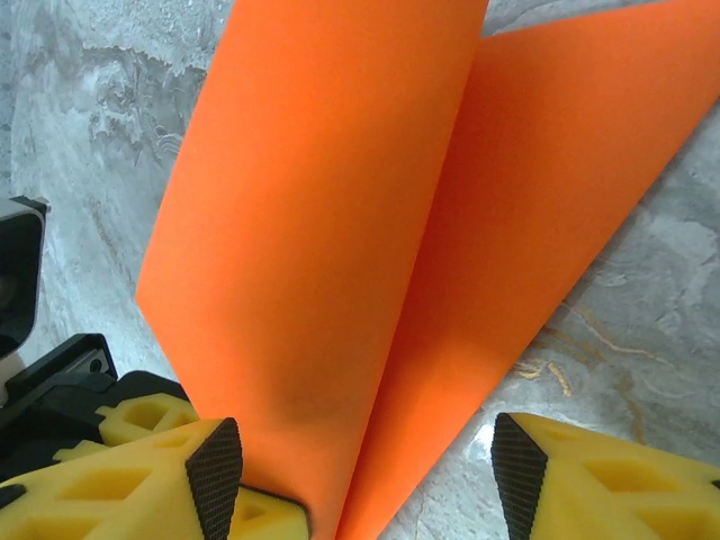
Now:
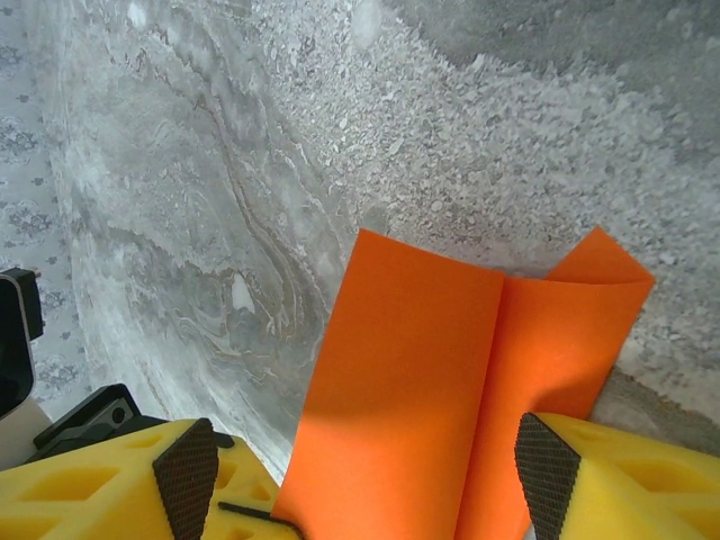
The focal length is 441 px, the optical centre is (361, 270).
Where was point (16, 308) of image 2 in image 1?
moved
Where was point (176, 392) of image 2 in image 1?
[134, 225]
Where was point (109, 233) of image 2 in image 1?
[82, 57]
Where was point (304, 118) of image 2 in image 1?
out of view
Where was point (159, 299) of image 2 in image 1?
[137, 121]
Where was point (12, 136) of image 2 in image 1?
out of view
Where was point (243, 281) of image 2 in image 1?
hidden
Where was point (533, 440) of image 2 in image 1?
on the gripper
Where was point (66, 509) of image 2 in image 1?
on the gripper
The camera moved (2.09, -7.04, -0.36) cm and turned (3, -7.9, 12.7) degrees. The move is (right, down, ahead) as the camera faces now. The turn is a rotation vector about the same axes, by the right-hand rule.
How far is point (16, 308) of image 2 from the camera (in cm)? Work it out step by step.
In image 1: it moved, so can't triangulate
Depth by eye ~ 12.5 cm
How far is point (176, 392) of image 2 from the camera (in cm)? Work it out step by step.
In image 1: (134, 225)
Lens distortion: small
Corrected for the turn = (134, 225) rotated by (-3, 7.9, -12.7) degrees = (205, 291)
Shift in y = 291 - 392 = -101 px
Pixels from centre = 291 - 270 = 21 px
Depth = (focal length * move down - pixels from centre * move ahead) / shift = (441 * (-7.04) - 21 * (-0.36)) / (-101) = (-3104.64 - (-7.56)) / (-101) = -3097.08 / (-101) = 30.7 cm
